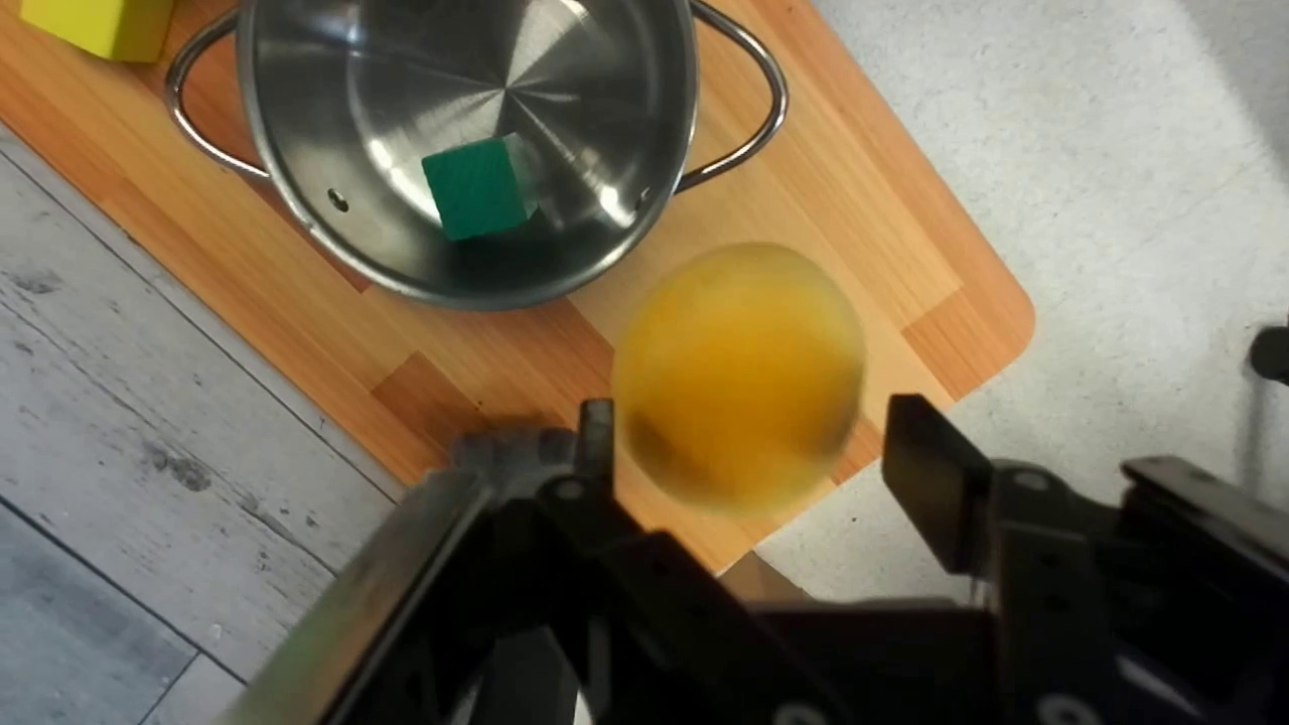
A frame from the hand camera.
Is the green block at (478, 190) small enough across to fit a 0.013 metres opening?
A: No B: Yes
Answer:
A
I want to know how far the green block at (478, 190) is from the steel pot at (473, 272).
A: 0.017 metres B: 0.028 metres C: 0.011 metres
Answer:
B
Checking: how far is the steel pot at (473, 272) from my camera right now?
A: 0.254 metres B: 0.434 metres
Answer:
A
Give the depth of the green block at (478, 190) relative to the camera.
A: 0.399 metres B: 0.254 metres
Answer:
B
